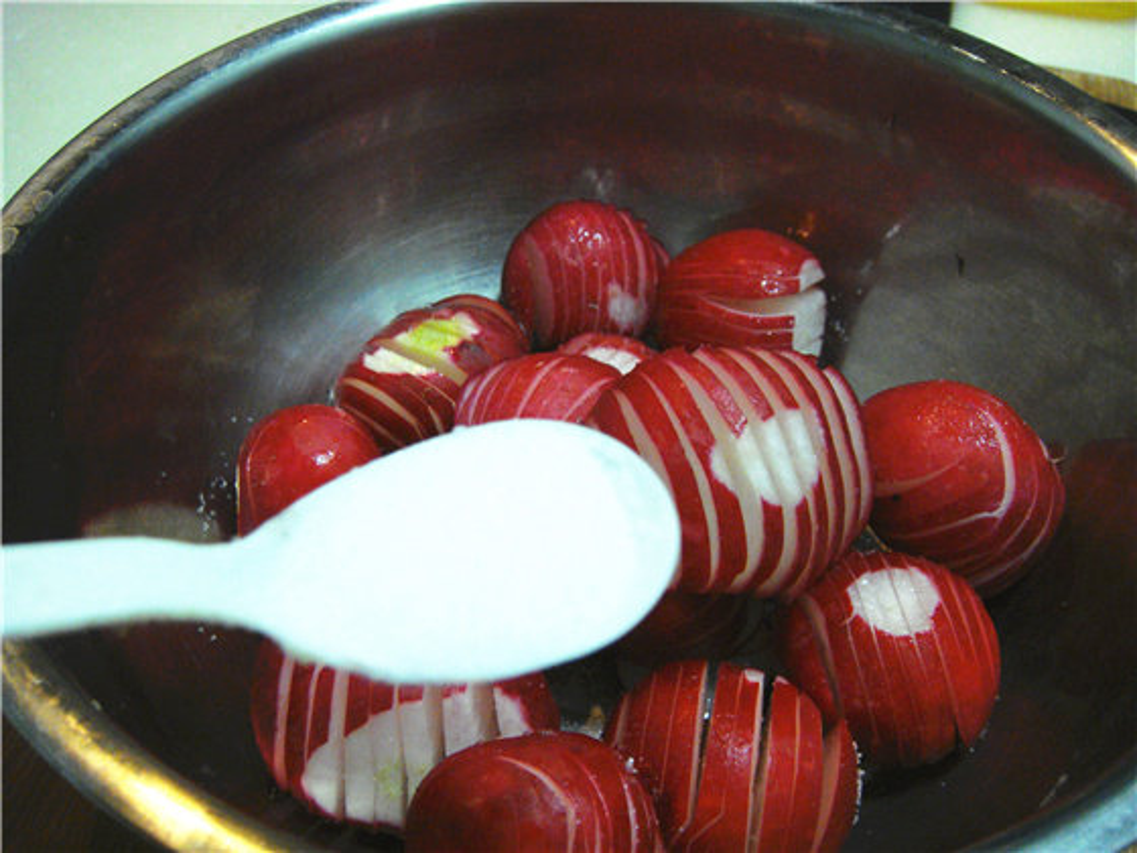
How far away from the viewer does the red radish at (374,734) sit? 18.3 centimetres
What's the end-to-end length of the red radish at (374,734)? 3.7 centimetres
